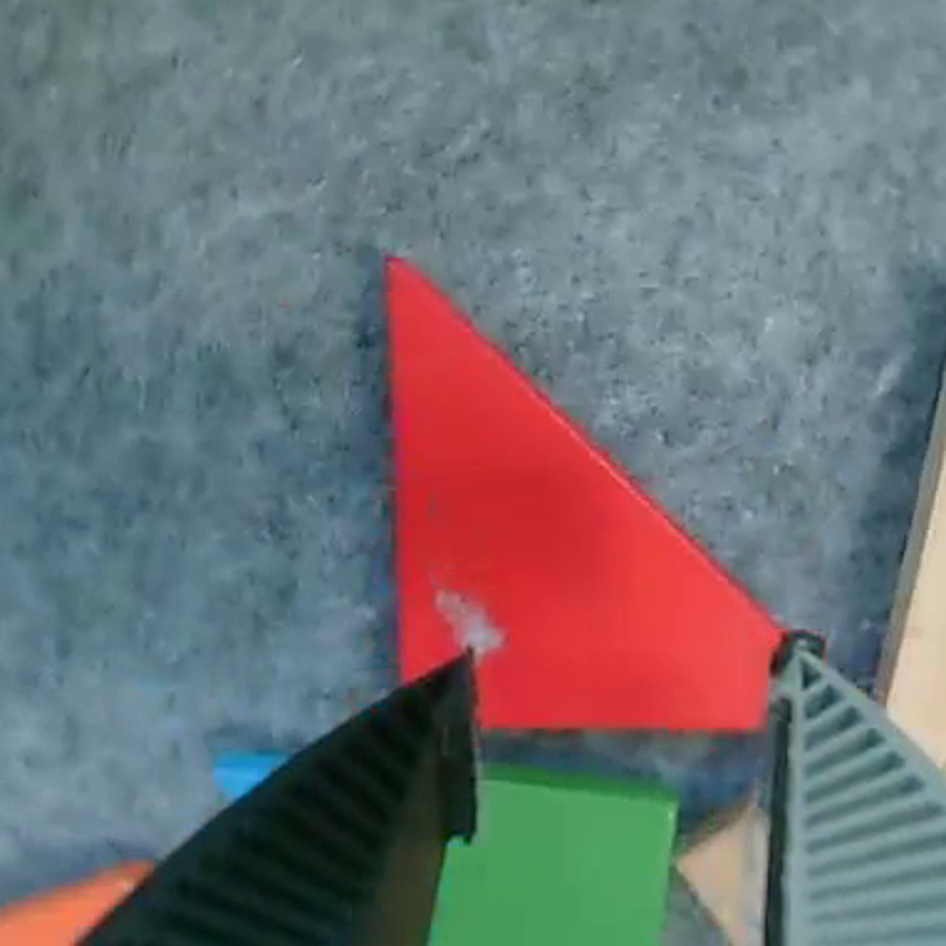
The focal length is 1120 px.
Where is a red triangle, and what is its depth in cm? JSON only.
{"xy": [536, 560], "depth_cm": 15.6}
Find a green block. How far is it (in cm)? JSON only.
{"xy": [551, 900], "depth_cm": 16.3}
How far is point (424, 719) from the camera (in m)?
0.116
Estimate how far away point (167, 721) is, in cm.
17.5
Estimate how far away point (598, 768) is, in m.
0.169
